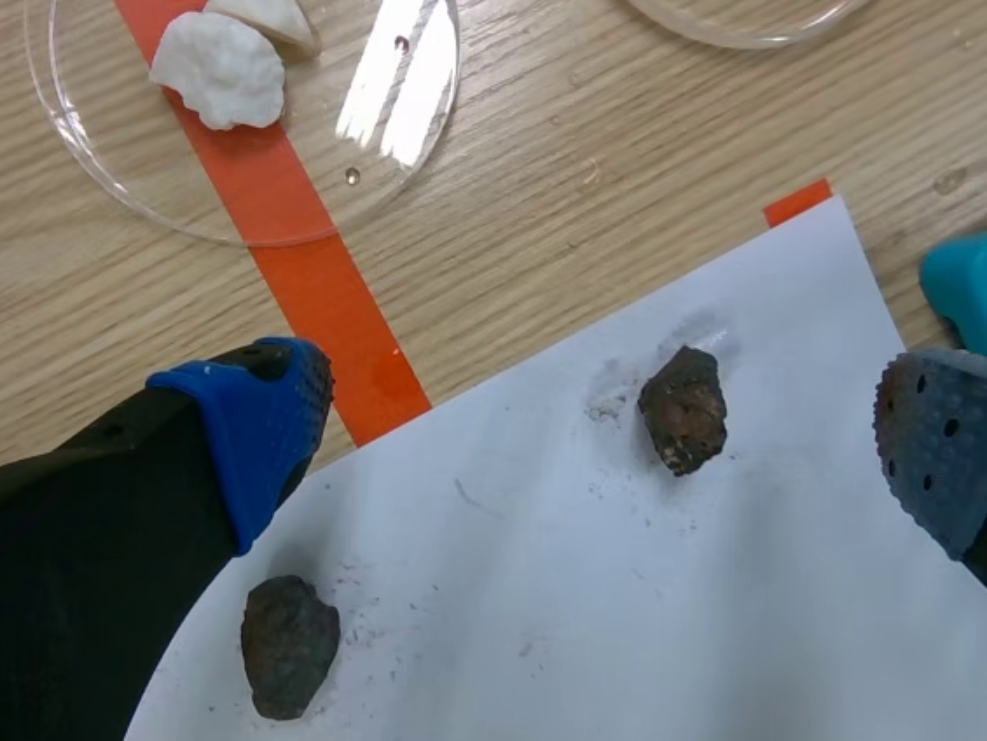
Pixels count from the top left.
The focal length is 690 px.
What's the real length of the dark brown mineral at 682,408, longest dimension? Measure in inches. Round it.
About 1 inch
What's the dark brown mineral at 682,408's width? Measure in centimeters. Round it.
About 2 centimeters
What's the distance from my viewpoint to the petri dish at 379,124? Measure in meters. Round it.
About 0.16 meters
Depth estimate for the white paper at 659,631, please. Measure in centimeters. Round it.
About 17 centimeters
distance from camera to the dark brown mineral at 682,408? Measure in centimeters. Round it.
About 16 centimeters
